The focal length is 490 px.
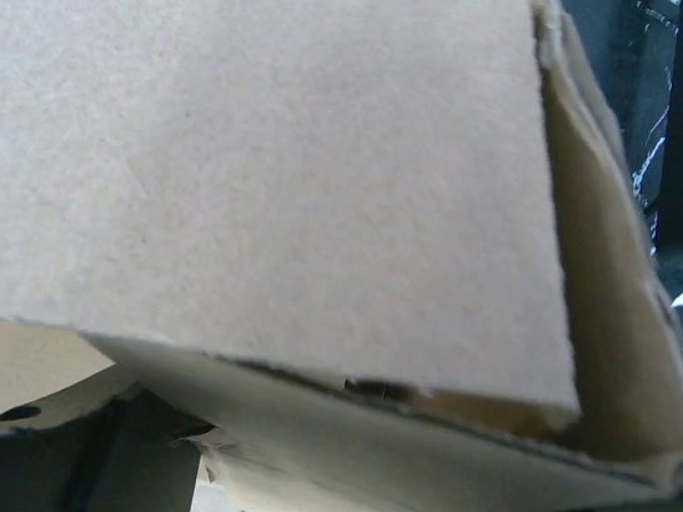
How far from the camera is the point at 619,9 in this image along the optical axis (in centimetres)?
22.0

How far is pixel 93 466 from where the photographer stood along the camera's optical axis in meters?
0.066

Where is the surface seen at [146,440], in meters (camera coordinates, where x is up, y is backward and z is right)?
(-0.033, -0.086, -0.035)

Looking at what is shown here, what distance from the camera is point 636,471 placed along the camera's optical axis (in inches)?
1.93

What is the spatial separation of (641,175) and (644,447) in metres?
0.200

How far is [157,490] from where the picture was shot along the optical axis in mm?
91

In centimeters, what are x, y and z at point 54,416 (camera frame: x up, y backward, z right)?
(-2.4, -7.1, -4.3)

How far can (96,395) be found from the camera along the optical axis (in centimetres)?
8.3

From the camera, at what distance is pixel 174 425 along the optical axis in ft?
0.317

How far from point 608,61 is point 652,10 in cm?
2.9

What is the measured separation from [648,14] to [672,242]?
11.1 cm

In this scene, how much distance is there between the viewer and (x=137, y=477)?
0.081 metres

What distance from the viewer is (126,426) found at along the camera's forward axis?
0.251ft

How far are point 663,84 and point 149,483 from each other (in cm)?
24.5

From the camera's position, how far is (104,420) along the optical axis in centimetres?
7.2

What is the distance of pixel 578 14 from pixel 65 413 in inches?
9.83

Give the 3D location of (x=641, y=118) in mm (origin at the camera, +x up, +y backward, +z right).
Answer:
(60, -215, 130)

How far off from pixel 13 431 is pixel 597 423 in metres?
0.069
